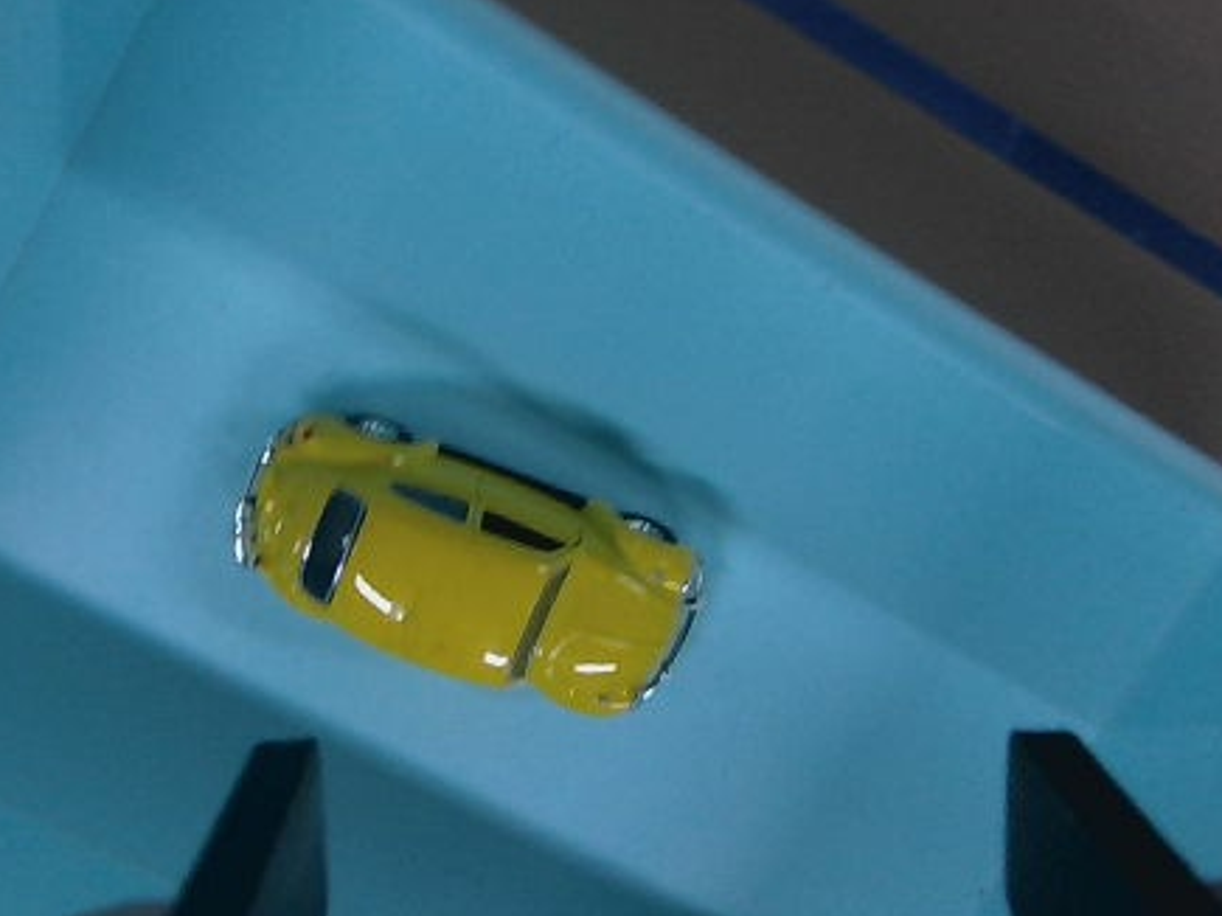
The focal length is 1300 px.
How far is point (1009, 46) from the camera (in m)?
0.310
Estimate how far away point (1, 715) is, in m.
0.328
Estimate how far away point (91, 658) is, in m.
0.326
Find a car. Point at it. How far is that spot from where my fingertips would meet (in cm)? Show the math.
Where the fingertips would meet: pixel (661, 789), depth: about 16.0 cm
Car: pixel (495, 577), depth: about 28.9 cm
Forward = object depth - fingertip depth = 28.9 - 16.0 = 12.9 cm
Right of the fingertips: about -2.8 cm
Down from the fingertips: about 0.2 cm
Distance = sqrt(forward^2 + right^2 + down^2) = sqrt(12.9^2 + (-2.8)^2 + 0.2^2) = 13.2 cm
